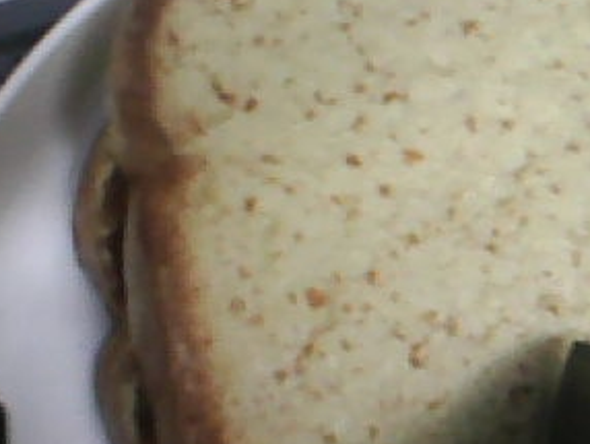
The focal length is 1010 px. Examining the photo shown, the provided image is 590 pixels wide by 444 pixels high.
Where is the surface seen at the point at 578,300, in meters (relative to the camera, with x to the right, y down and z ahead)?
(0.035, 0.010, 0.125)

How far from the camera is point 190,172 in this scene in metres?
0.112

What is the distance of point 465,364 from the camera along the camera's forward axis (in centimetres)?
11.9

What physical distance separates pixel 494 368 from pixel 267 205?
0.110ft

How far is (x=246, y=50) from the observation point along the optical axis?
11.7 cm

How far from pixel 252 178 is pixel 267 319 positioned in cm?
1.6

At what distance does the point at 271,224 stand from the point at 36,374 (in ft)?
0.150

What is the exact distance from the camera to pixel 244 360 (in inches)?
4.37

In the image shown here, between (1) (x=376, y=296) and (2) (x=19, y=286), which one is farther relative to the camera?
(2) (x=19, y=286)

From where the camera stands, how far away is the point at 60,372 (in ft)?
0.458

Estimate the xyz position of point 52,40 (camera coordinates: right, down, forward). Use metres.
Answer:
(-0.032, -0.024, 0.134)

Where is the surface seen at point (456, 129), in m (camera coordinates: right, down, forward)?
(0.020, -0.011, 0.123)

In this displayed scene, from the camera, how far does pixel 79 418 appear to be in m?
0.140

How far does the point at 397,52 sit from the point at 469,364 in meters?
0.038

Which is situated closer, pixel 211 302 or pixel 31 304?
pixel 211 302

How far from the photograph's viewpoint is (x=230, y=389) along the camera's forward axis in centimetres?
11.0

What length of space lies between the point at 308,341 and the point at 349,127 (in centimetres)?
2.6

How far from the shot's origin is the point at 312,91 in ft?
0.387

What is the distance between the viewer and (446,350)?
0.119 metres
